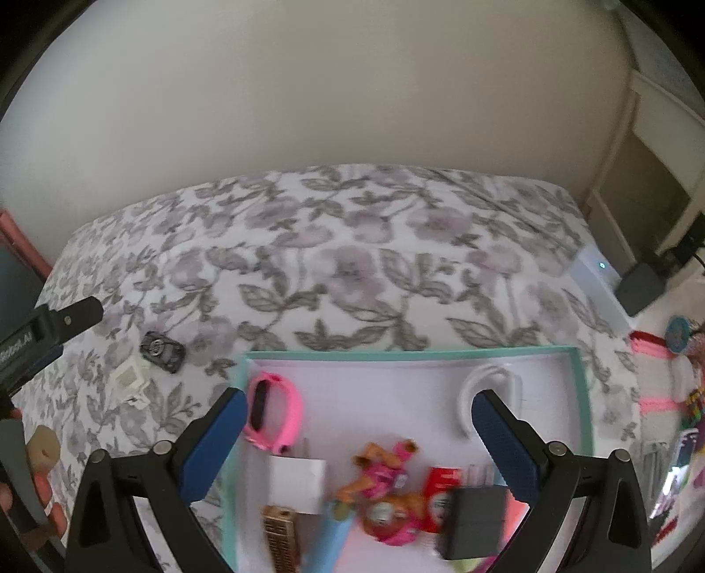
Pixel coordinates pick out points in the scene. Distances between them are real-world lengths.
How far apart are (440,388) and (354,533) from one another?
13.8 cm

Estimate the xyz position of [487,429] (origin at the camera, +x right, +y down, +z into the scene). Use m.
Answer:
(0.049, 0.045, 0.088)

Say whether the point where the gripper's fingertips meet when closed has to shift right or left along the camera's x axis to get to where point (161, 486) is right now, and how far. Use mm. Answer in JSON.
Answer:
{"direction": "left", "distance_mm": 53}

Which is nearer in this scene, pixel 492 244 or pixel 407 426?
pixel 407 426

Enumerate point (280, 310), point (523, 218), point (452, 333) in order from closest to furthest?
point (452, 333) < point (280, 310) < point (523, 218)

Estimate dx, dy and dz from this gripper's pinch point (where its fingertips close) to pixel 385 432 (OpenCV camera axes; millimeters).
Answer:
(20, 57, 65)

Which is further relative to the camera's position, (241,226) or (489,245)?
(241,226)

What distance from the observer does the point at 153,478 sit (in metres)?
0.048

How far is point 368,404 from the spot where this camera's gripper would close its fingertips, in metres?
0.086

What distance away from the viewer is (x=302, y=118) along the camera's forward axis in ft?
1.097

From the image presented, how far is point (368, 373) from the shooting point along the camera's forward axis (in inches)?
8.57

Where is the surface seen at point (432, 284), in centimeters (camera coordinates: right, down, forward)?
(7.2, -2.5, 25.3)

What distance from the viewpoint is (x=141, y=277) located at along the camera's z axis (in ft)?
1.002

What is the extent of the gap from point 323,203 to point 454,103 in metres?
0.252

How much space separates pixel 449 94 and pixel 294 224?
0.969 feet

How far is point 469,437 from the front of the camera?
184mm

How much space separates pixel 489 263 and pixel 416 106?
25.8 cm

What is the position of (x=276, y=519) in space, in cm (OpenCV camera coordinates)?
(-5.2, 13.5, 13.1)

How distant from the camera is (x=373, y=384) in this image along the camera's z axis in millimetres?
213

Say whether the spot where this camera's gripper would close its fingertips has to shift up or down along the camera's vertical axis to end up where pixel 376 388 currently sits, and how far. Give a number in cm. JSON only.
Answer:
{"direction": "down", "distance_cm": 2.6}

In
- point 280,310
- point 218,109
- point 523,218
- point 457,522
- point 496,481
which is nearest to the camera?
point 457,522

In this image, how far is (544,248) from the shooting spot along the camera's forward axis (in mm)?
268

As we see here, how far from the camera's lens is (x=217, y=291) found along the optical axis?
0.276 meters

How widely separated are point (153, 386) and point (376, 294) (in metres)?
0.262

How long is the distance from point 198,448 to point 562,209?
1.552 ft

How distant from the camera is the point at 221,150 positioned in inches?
14.60

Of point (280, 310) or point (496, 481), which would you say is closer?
point (496, 481)
